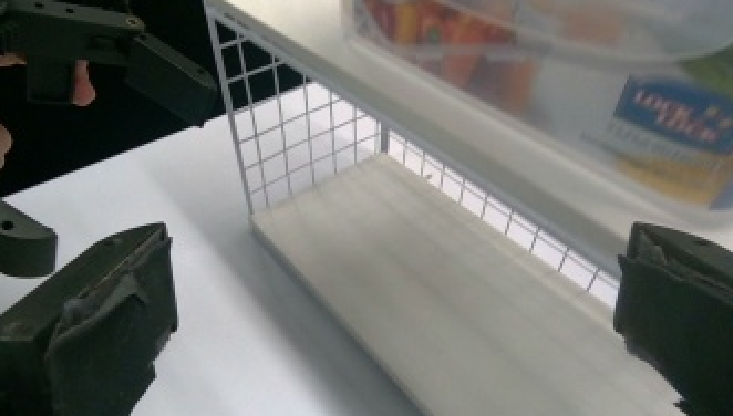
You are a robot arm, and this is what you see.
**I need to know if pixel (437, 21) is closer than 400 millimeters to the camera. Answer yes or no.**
yes

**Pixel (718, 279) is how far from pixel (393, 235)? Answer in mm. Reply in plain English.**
Around 325 millimeters.

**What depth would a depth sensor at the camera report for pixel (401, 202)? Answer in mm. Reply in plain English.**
It's about 428 millimeters away.

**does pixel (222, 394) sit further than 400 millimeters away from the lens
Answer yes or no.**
no

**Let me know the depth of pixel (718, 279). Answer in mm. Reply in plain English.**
Approximately 76 millimeters.

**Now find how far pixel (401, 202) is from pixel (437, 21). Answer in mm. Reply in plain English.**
Looks like 258 millimeters.

